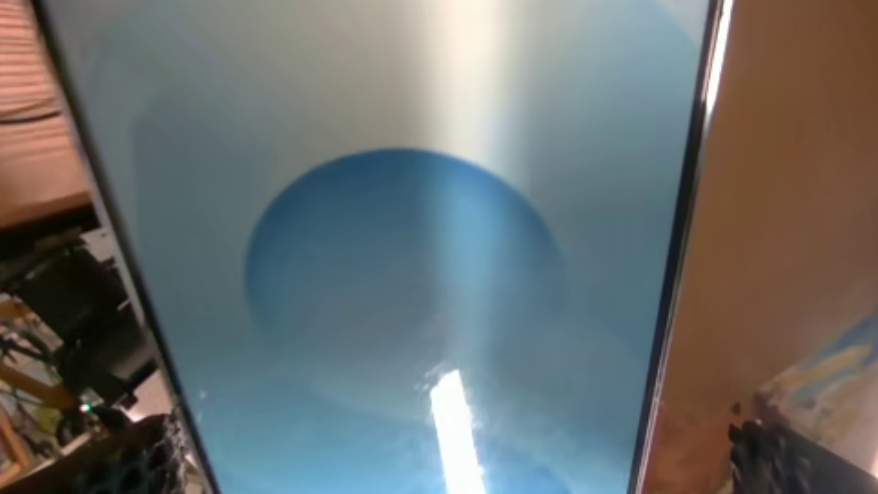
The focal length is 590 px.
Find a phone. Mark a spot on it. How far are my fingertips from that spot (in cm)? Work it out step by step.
Where the fingertips would meet: pixel (466, 444), depth ≈ 9.5 cm
Phone: pixel (388, 90), depth ≈ 6.5 cm
Ahead = object depth − fingertip depth = 6.5 − 9.5 = -3.0 cm
Right of the fingertips ≈ -0.8 cm
Down from the fingertips ≈ -5.0 cm
Straight-line distance = √(ahead² + right² + down²) = √((-3.0)² + (-0.8)² + (-5.0)²) = 5.9 cm
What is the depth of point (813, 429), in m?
2.476
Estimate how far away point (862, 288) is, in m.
0.862
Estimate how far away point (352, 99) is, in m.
0.065
